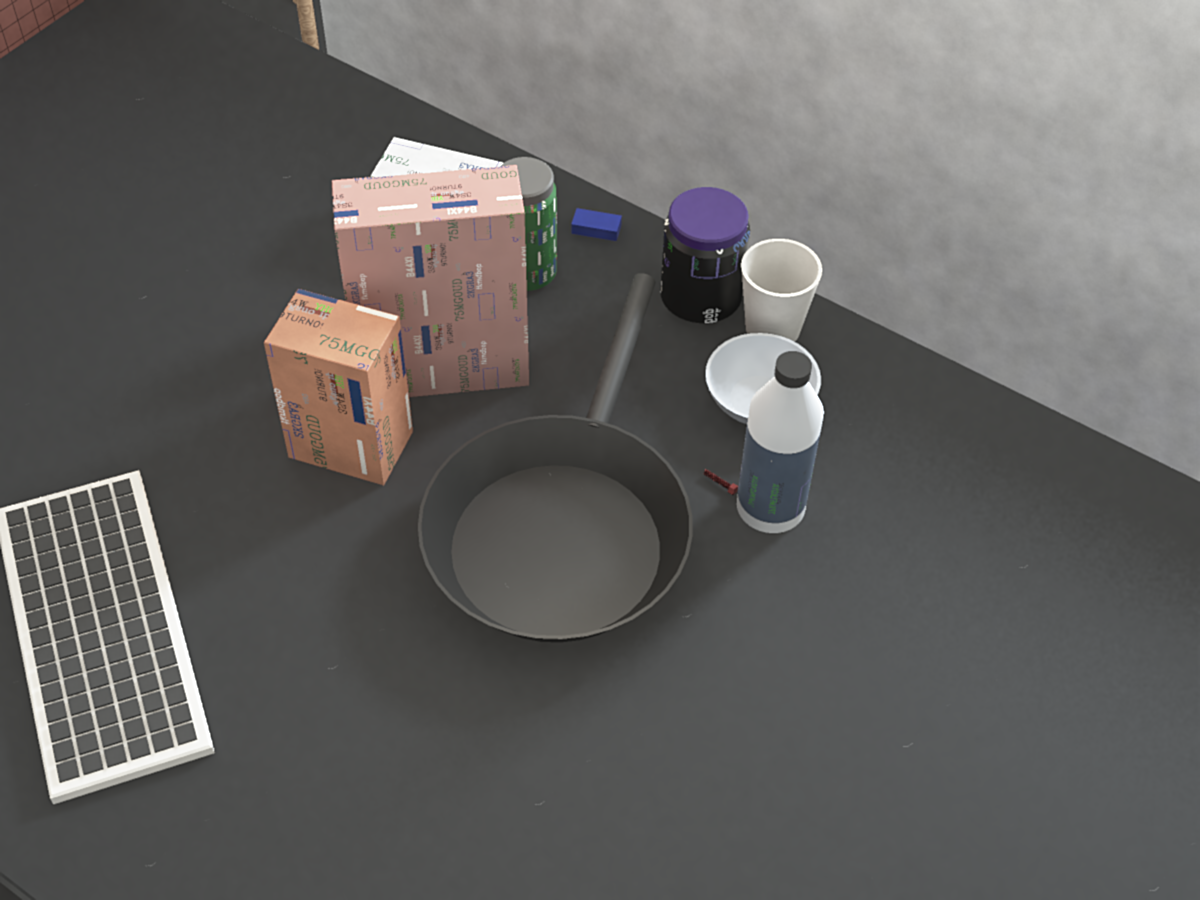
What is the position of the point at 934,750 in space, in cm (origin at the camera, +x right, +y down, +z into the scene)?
(27.6, 24.8, 136.6)

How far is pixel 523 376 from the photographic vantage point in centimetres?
158.9

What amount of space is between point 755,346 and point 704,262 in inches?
3.79

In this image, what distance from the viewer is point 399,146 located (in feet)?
5.583

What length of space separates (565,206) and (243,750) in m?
0.692

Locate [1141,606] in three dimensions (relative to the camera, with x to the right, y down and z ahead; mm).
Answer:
(476, 137, 1456)

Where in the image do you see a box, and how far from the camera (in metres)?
(340, 385), 1.427 metres

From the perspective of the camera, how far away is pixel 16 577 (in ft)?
4.723

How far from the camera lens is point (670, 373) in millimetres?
1614

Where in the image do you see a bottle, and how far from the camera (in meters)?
(780, 447), 1.401 meters

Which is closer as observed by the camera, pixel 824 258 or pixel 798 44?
pixel 798 44

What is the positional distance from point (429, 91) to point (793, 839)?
1.386 m

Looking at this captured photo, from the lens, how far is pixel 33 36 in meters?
1.916

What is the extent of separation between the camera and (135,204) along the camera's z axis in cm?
174.8

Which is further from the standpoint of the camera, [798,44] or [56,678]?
[798,44]

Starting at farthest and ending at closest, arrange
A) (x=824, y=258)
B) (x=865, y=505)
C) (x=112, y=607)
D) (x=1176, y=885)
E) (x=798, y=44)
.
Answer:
1. (x=824, y=258)
2. (x=798, y=44)
3. (x=865, y=505)
4. (x=112, y=607)
5. (x=1176, y=885)

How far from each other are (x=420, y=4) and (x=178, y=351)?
2.693ft

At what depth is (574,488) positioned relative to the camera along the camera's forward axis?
1.521 metres

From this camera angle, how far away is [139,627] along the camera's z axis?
1.407 metres
